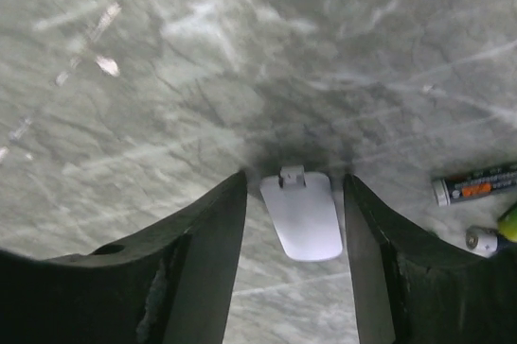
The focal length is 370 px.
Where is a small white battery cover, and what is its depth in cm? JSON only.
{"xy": [302, 217], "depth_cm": 15.8}
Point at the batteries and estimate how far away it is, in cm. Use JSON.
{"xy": [489, 182], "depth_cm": 13.8}
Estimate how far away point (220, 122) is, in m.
0.134
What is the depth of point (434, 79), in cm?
12.1
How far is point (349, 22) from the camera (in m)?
0.110
